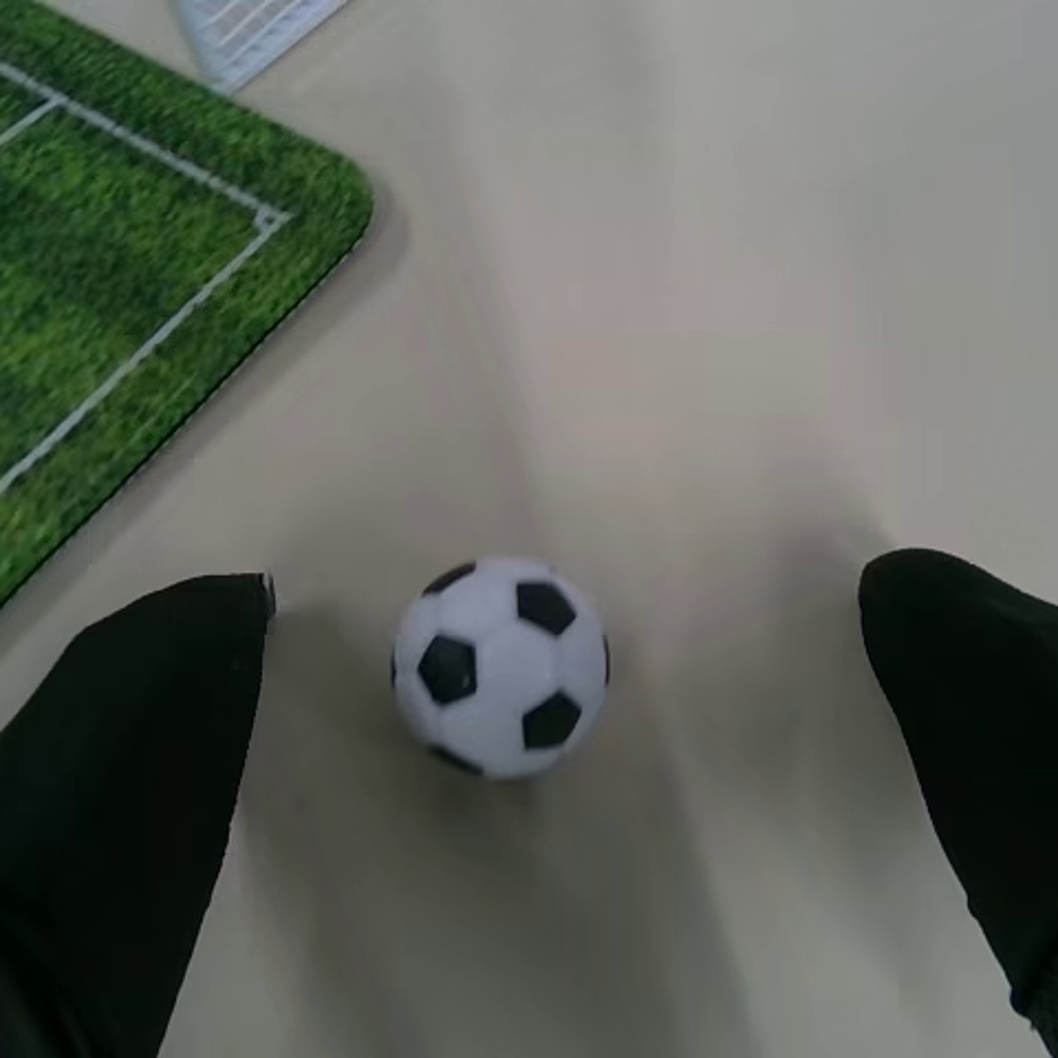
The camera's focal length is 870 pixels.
The soccer ball seen at column 497, row 668 has a width of 24 millimeters.
